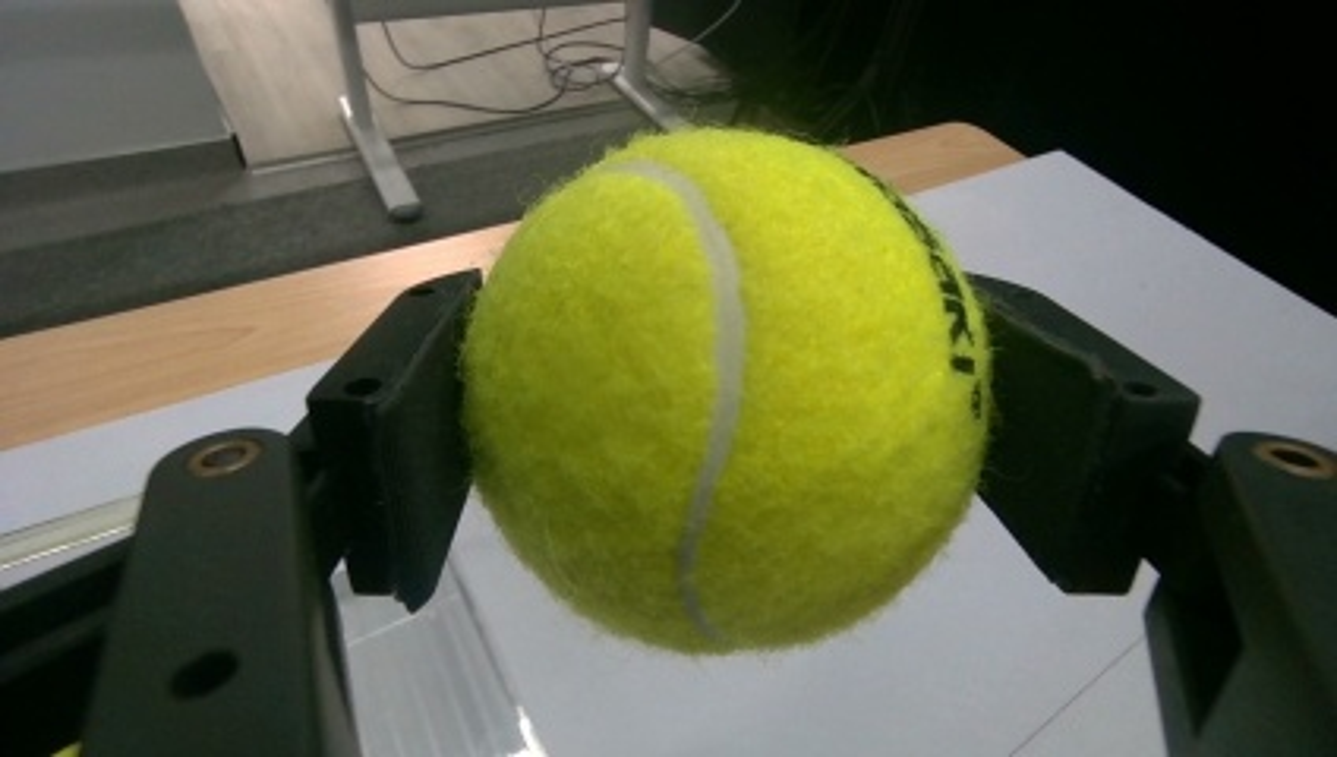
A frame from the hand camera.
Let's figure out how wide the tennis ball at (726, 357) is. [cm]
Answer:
Roughly 6.7 cm
